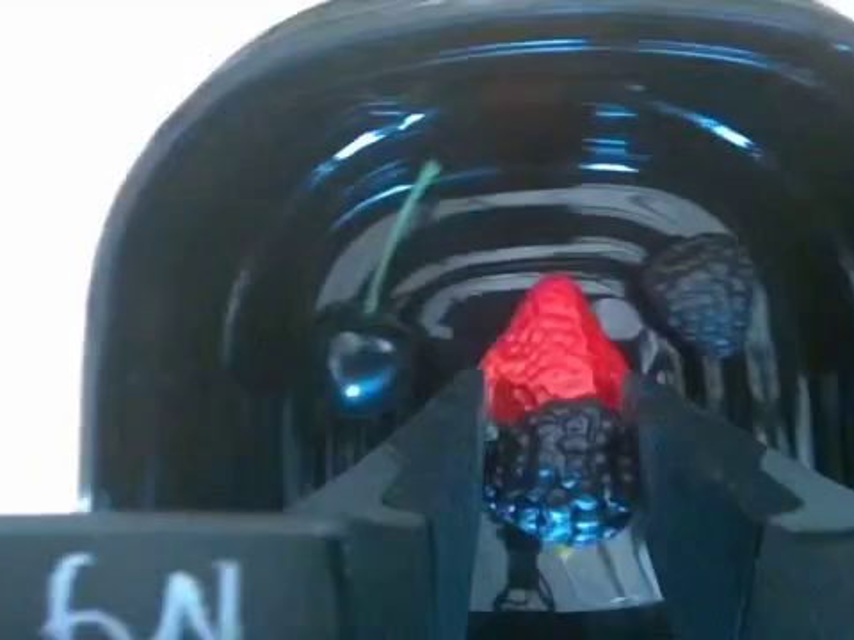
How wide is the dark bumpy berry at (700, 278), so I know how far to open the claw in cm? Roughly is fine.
about 2 cm
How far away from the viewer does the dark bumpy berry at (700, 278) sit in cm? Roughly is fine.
about 12 cm
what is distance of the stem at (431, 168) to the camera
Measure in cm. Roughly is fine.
about 12 cm
